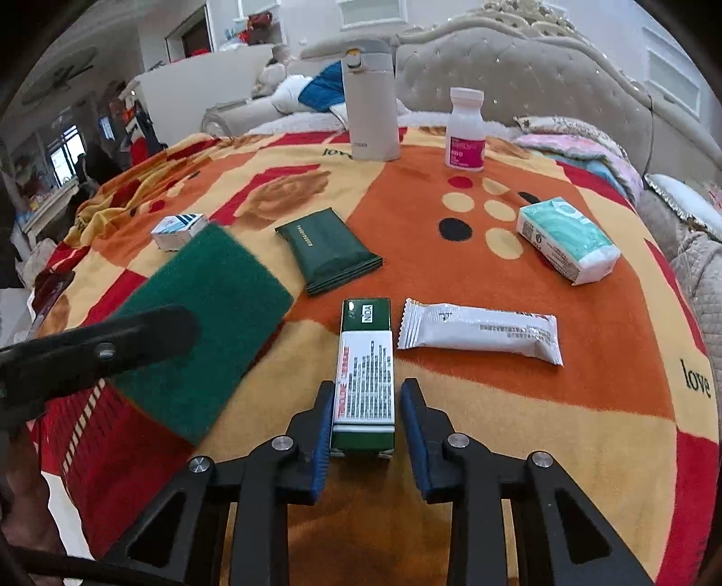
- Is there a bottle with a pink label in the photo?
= Yes, a white bottle with a pink label stands toward the back of the bed.
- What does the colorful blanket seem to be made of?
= Soft, fleecy fabric
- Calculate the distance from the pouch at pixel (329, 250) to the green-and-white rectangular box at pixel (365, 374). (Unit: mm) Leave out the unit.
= 99
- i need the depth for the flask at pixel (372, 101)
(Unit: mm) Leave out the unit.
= 255
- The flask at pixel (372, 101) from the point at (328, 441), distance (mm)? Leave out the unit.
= 345
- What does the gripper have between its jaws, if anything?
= A small green-and-white box
